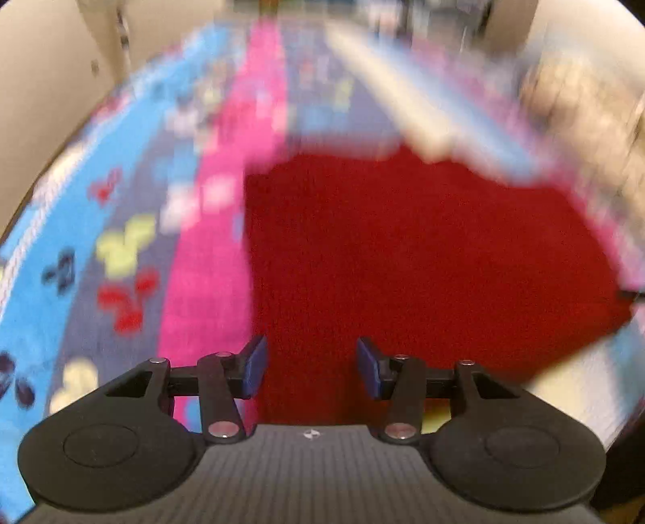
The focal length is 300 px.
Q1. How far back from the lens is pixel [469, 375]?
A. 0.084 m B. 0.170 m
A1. A

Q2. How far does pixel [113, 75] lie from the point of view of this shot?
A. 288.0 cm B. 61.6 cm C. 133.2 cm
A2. C

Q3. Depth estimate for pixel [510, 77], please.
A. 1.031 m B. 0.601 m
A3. A

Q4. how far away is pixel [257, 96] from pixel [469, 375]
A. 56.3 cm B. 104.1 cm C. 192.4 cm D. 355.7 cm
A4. A

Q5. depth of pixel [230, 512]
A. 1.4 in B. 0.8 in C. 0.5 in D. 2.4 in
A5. A

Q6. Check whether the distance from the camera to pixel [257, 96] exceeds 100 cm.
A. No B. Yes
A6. A

